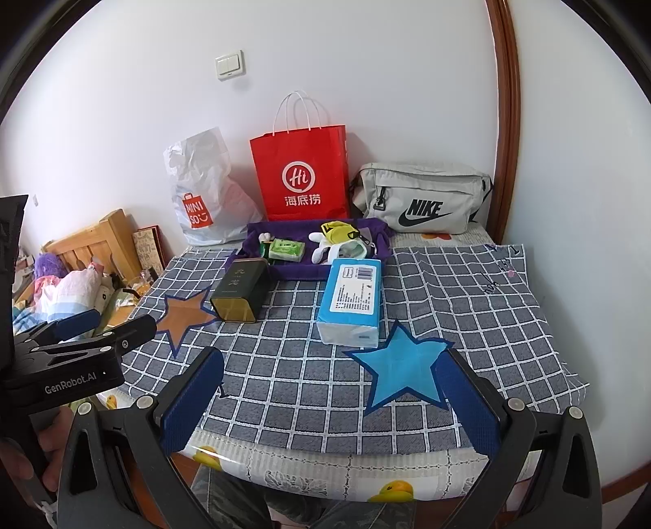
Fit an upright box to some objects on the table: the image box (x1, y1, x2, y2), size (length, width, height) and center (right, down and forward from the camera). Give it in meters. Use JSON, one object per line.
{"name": "blue tissue pack", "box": [317, 258, 382, 348], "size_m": [0.145, 0.088, 0.057], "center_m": [0.045, 0.063, 0.408]}

